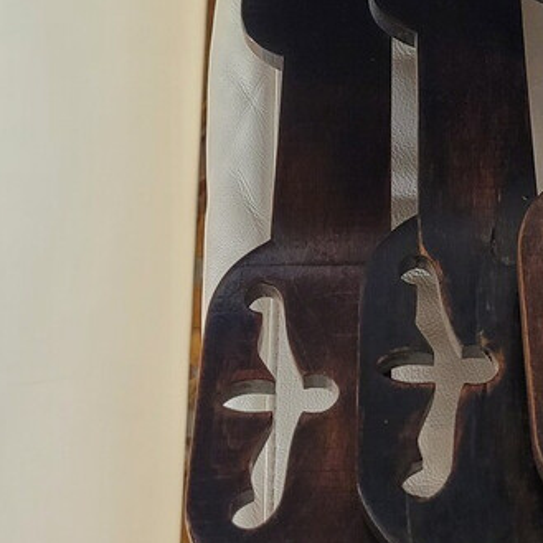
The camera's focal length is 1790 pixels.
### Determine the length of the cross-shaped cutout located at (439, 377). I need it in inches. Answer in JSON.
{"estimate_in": 4.3}

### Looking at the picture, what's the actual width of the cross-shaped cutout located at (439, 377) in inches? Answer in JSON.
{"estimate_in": 2.1}

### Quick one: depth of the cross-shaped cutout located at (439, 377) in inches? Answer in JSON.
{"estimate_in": 32.0}

